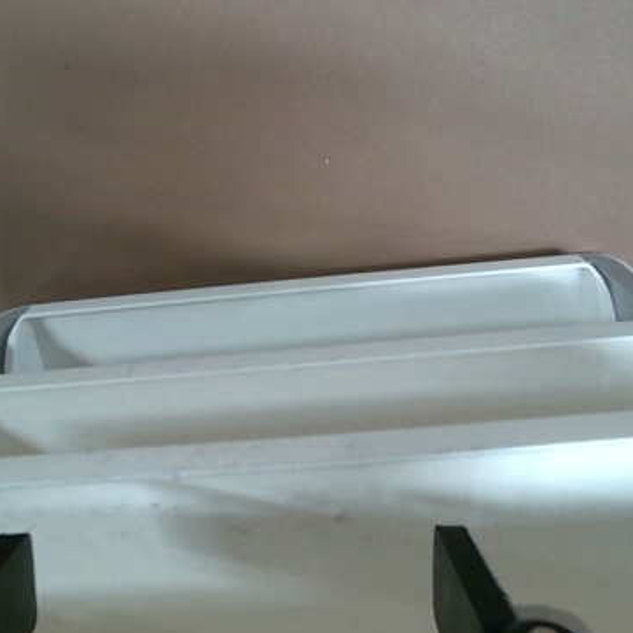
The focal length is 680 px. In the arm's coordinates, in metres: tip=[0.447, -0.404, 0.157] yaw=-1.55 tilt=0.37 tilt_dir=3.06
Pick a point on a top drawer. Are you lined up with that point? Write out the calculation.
Top drawer: at (292, 473)
Going straight down, the gripper lands at: (240, 522)
Gap right in the picture ≈ 0.013 m
Gap up in the picture ≈ 0.015 m
Picture right, in the arm's axes = (cos(yaw), sin(yaw)) = (cos(-1.55), sin(-1.55)) = (0.021, -1.000)
Picture up, in the arm's axes = (-sin(yaw), cos(yaw)) = (1.000, 0.021)
Move = gap right × picture right + gap up × picture up = 0.013 × (0.021, -1.000) + 0.015 × (1.000, 0.021) = (0.015, -0.013) m
New position = tip + move = (0.447, -0.404) + (0.015, -0.013) = (0.462, -0.417) m
Length of the move = √(0.015² + (-0.013)²) = 0.01985 m
Lined up (within 0.02 m)? 0.01985 < 0.02, so yes
